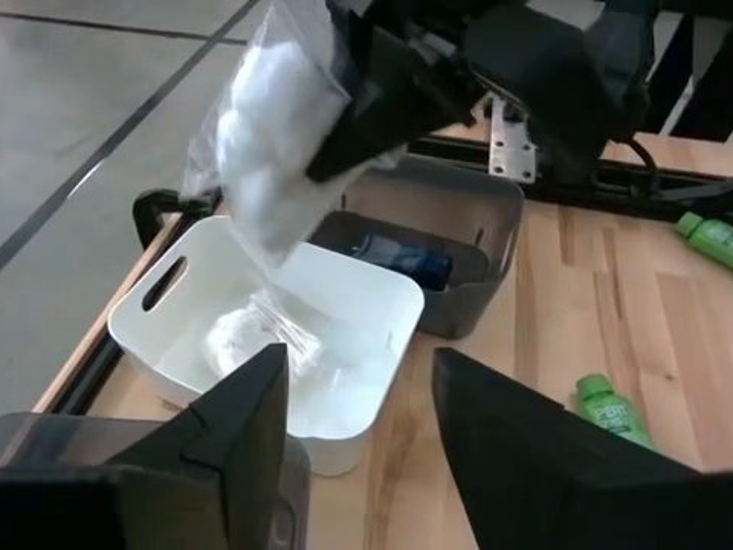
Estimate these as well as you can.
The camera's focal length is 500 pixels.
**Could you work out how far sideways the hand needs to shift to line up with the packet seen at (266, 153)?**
1.3 inches to the left.

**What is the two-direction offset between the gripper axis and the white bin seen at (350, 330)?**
0.6 inches to the right, then 4.2 inches down.

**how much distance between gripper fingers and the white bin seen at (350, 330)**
10.4 inches.

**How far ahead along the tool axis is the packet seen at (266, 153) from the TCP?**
5.6 inches.

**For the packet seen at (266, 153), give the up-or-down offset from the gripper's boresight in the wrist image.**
1.3 inches up.

